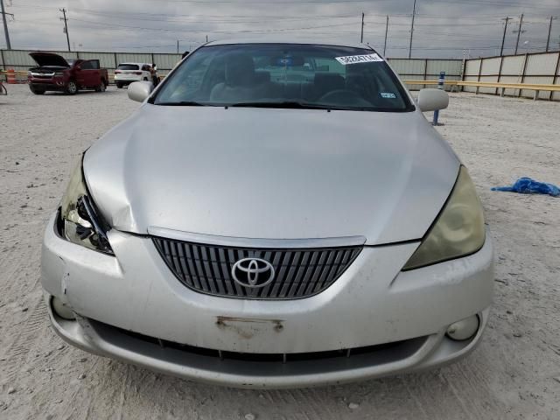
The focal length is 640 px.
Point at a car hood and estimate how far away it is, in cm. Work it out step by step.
Position in the image: (273, 172)
Edge pixels: (84, 170), (454, 178)
Size in the image = sqrt((454 - 84)^2 + (178 - 170)^2) = 370 px
Actual size ≈ 158.0 cm
Distance = focal length * actual size / size in the image = 640 * 158.0 / 370 = 273.3 cm
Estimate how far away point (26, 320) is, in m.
3.244
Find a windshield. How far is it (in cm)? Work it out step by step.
Position in the image: (283, 78)
Edge pixels: (168, 78), (399, 83)
Size in the image = sqrt((399 - 168)^2 + (83 - 78)^2) = 231 px
Actual size ≈ 137.6 cm
Distance = focal length * actual size / size in the image = 640 * 137.6 / 231 = 381.2 cm
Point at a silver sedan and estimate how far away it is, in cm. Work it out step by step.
Position in the image: (273, 226)
Edge pixels: (45, 233), (483, 219)
Size in the image = sqrt((483 - 45)^2 + (233 - 219)^2) = 438 px
Actual size ≈ 173.5 cm
Distance = focal length * actual size / size in the image = 640 * 173.5 / 438 = 253.5 cm
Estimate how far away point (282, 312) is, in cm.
233.8
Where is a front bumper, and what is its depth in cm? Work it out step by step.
Position in the image: (266, 329)
Edge pixels: (49, 308), (483, 322)
Size in the image = sqrt((483 - 49)^2 + (322 - 308)^2) = 434 px
Actual size ≈ 165.2 cm
Distance = focal length * actual size / size in the image = 640 * 165.2 / 434 = 243.6 cm
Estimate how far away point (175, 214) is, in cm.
249.9
